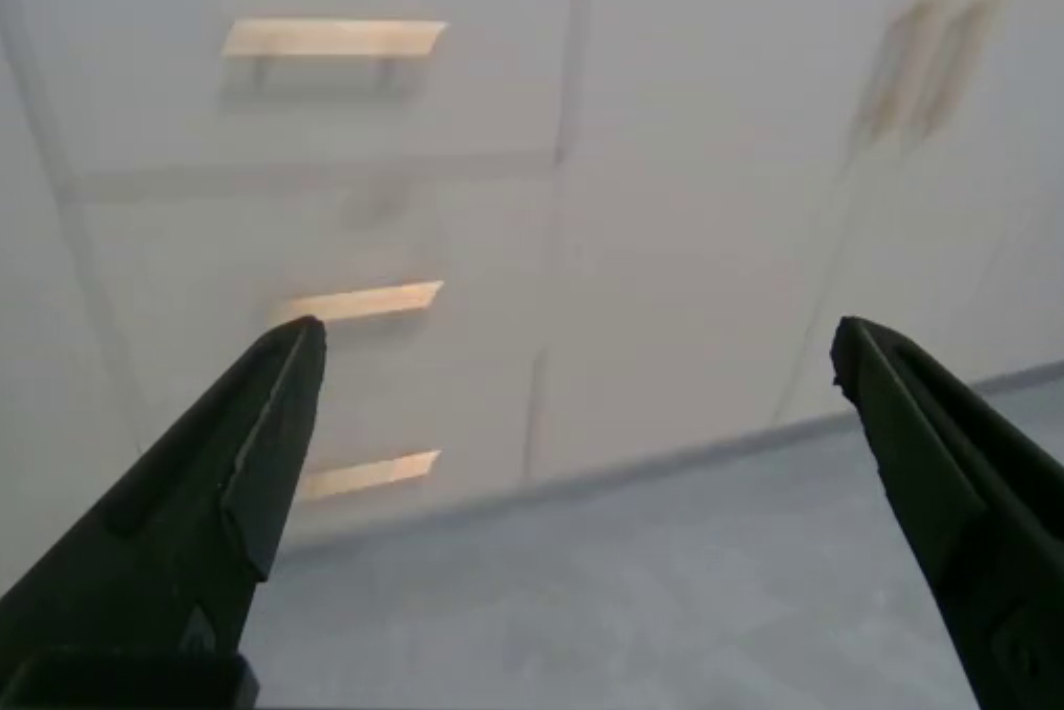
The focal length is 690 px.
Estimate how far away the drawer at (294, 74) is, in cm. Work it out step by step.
Actual size ≈ 39.1 cm
Edges: (34, 74), (560, 74)
Apparent size = 560 - 34 = 526 px
Depth = focal length · actual size / apparent size = 690 · 39.1 / 526 = 51.3 cm
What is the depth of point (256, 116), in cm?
53.0
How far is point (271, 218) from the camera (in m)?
0.578
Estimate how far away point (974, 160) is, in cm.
89.7
